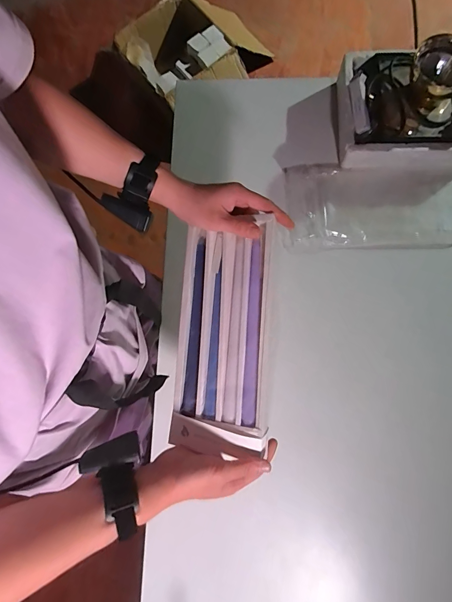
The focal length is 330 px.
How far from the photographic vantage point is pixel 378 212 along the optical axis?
704mm

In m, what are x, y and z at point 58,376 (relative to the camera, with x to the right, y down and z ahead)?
(-0.164, 0.074, 0.335)

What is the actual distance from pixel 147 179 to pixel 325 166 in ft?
1.47

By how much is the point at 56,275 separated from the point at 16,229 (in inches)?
2.12

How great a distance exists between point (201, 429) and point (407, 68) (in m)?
0.77

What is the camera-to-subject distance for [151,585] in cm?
64.8

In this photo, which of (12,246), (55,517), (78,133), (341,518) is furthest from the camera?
(341,518)

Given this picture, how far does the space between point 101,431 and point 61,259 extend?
0.28 metres

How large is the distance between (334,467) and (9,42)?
91.6cm

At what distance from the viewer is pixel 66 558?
347 mm

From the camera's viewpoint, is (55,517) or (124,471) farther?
(124,471)

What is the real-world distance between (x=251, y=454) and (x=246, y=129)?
2.324 ft

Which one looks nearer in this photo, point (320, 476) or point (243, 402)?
point (243, 402)

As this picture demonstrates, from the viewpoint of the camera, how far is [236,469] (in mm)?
412

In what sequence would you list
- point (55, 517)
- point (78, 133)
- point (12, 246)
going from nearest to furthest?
point (12, 246)
point (55, 517)
point (78, 133)

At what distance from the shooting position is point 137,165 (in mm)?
431

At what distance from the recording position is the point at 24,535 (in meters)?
0.34

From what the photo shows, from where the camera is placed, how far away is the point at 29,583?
1.069 feet

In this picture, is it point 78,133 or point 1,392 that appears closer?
point 1,392

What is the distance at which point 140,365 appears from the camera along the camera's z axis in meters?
0.50

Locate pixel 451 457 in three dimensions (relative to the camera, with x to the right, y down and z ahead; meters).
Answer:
(0.507, 0.351, 0.744)

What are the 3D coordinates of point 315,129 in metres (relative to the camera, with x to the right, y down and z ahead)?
(0.214, -0.410, 0.779)

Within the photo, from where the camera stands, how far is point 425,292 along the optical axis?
730 mm
